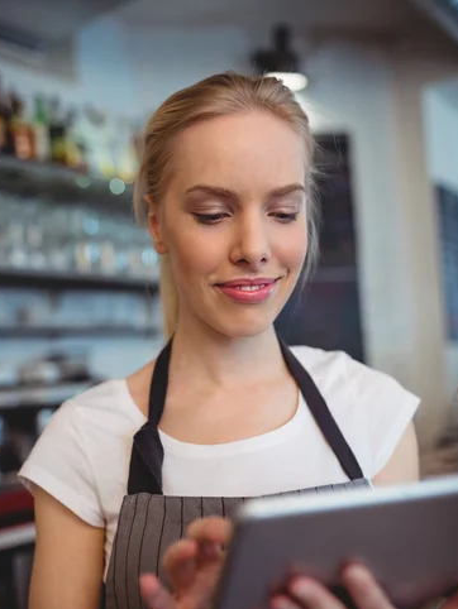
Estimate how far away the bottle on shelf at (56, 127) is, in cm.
338.5
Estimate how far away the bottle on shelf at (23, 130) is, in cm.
317.2
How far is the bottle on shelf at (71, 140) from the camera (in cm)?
342.0
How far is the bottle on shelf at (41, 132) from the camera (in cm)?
333.4
